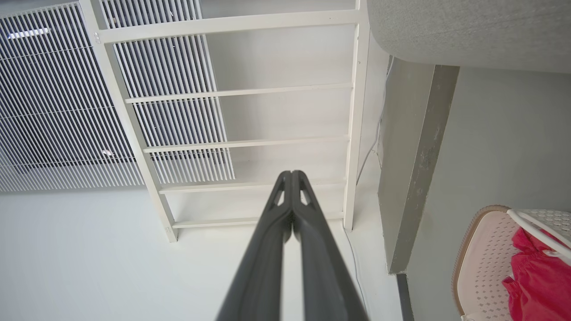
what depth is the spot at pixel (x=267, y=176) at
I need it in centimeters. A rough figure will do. 110cm
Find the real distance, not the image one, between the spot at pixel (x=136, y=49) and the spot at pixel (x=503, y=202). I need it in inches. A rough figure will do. 45in
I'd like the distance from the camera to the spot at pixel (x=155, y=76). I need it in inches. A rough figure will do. 30in
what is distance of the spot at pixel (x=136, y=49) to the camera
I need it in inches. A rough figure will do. 28in
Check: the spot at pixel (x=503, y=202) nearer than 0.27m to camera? No
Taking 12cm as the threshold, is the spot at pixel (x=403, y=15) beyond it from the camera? Yes
